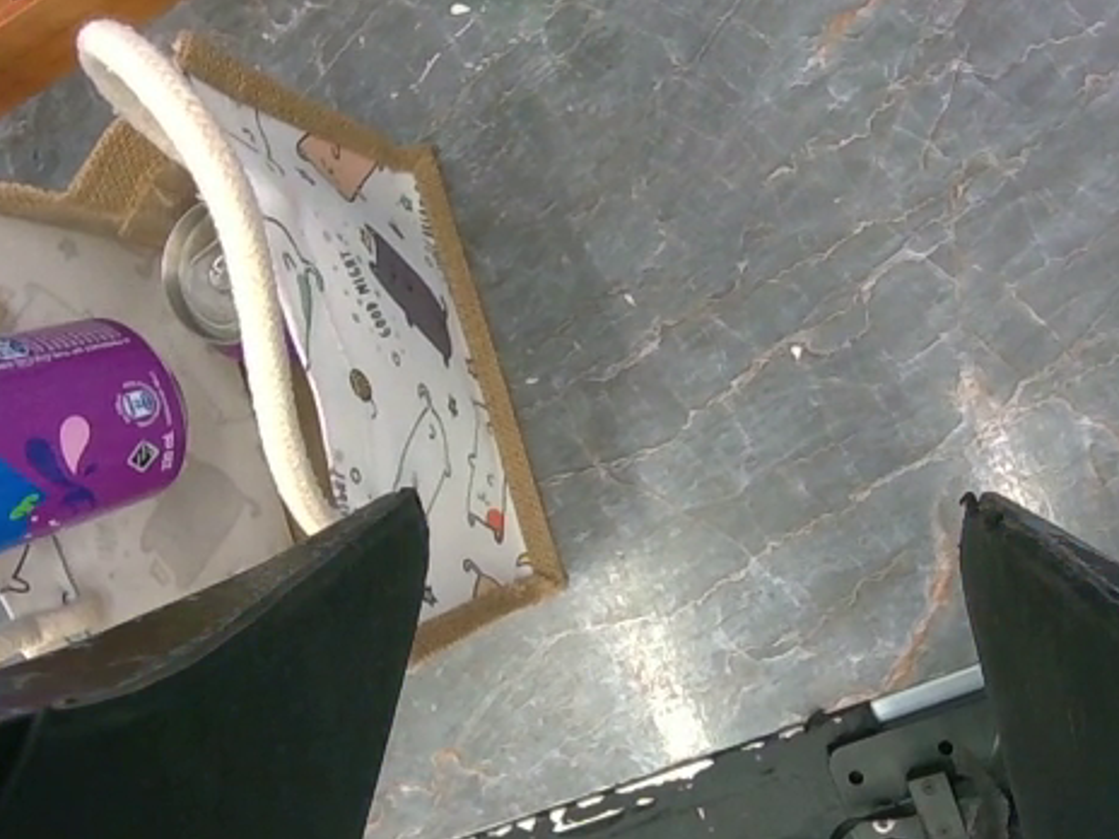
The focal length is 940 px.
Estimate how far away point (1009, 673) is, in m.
0.126
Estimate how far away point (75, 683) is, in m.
0.077
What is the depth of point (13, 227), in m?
0.353
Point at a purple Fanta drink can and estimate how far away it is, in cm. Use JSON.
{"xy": [56, 420], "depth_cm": 29.4}
